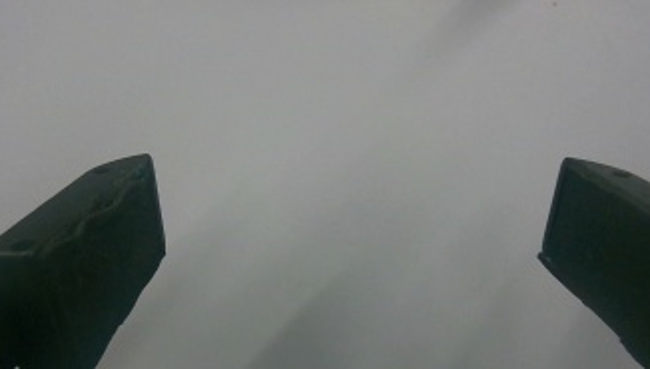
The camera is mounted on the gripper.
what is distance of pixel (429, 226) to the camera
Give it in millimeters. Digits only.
143
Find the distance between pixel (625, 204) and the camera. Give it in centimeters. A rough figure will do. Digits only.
7
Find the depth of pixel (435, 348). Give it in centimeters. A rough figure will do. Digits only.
12
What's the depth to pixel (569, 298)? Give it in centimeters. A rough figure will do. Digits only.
12
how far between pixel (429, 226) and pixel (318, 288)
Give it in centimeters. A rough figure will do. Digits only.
4
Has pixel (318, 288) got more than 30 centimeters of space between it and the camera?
no
